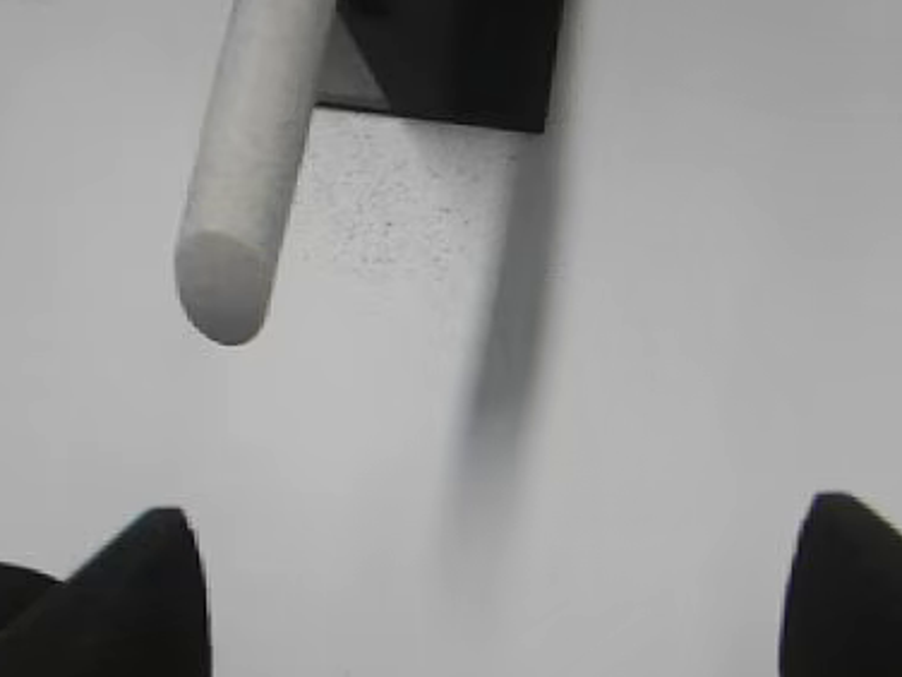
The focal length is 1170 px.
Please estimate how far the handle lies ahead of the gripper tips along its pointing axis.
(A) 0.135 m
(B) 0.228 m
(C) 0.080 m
A

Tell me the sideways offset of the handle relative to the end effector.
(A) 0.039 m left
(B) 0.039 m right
A

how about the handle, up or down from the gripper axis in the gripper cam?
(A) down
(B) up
B

